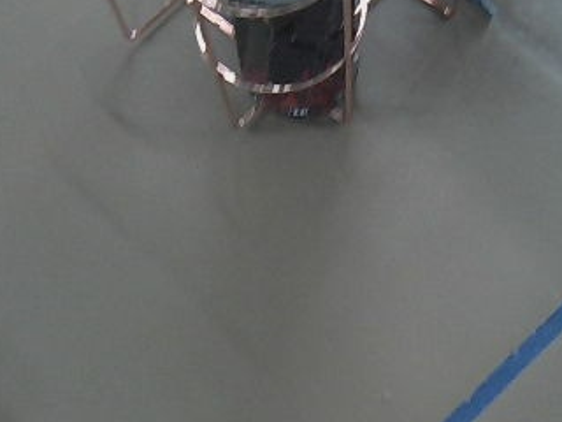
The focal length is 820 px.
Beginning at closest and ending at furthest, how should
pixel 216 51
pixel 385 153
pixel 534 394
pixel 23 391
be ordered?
pixel 534 394 → pixel 23 391 → pixel 385 153 → pixel 216 51

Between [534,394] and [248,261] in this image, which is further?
[248,261]

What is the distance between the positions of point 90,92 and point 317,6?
0.526ft

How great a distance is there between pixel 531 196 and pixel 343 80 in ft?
0.385

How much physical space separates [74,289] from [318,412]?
0.479ft

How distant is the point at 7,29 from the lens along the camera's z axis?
510 millimetres

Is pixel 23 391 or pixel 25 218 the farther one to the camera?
pixel 25 218

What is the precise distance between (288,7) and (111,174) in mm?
149

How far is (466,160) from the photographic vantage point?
441 millimetres

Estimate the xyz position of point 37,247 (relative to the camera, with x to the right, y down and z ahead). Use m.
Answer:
(-0.131, 0.020, 0.450)

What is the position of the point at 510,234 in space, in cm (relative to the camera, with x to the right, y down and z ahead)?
(11.9, 1.2, 42.1)

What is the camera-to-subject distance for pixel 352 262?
425 mm

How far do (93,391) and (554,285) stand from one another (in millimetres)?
240

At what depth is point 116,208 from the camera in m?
0.454

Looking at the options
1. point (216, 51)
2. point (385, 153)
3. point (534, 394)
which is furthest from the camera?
point (216, 51)

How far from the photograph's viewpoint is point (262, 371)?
0.408m

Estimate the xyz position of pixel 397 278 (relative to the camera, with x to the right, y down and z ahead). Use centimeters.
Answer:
(6.0, 3.5, 41.9)

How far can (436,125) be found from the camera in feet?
1.480

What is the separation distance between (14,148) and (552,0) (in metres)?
0.318

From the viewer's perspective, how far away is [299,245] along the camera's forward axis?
0.433 m

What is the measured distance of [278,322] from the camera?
41.7 cm

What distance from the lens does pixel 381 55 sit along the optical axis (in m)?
0.473
